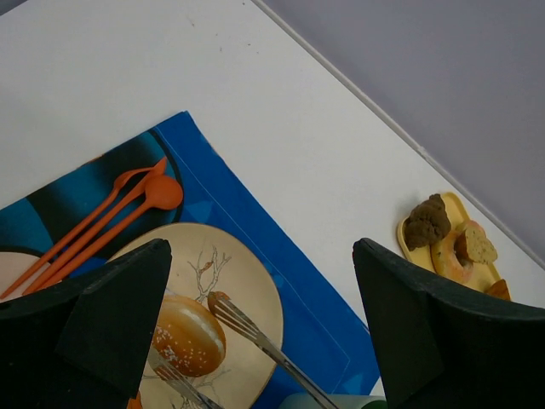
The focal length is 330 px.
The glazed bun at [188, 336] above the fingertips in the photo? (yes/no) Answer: No.
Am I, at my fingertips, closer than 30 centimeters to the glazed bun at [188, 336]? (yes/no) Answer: yes
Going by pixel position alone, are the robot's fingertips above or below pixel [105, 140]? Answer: In the picture, the robot's fingertips are below pixel [105, 140].
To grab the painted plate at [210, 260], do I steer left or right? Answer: Left, that's it.
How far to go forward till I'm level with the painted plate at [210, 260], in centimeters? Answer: Estimated 10.0 centimeters.
